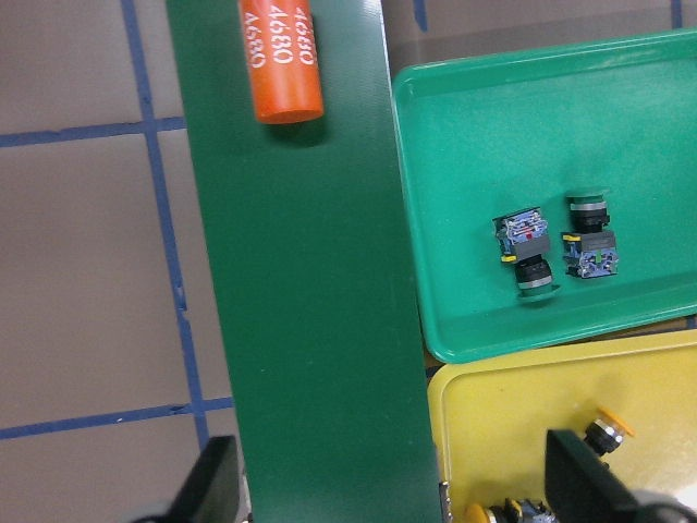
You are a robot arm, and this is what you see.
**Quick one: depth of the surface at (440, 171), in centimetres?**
Roughly 45.0cm.

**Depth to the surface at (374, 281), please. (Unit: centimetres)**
It's roughly 38.4cm from the lens.

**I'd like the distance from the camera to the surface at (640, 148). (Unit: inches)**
Around 18.4in.

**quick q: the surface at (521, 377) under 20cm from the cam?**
no

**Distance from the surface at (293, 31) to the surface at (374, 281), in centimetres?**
Just about 18.2cm.

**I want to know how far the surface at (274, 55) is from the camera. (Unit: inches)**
The camera is 12.7in from the surface at (274, 55).

